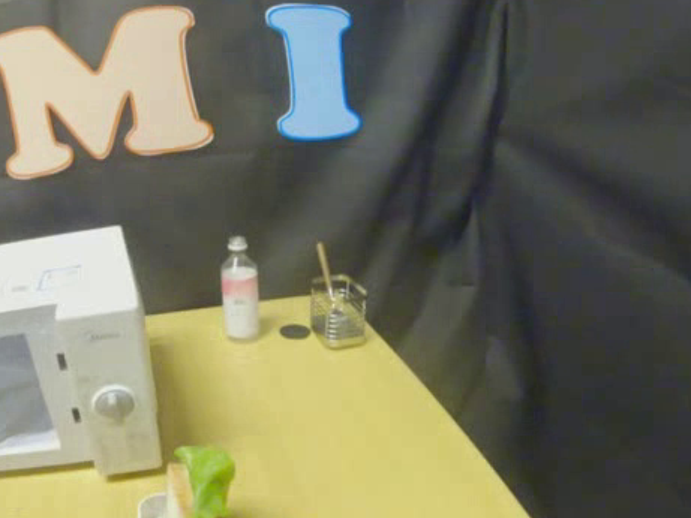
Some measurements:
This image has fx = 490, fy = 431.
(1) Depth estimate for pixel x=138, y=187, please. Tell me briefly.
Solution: Roughly 30.1 inches.
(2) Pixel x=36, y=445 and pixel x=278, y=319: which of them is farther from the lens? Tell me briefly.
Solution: Pixel x=278, y=319, I'd say.
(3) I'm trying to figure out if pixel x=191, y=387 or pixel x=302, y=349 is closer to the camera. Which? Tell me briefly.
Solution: Pixel x=191, y=387 is closest.
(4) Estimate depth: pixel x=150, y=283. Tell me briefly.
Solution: Roughly 32.8 inches from the viewpoint.
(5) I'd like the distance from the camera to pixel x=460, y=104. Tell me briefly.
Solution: 37.6 inches from the camera.
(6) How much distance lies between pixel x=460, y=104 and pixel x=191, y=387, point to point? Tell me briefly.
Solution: Close to 32.3 inches.
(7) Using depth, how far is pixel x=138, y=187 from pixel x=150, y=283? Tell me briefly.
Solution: Estimated: 8.2 inches.
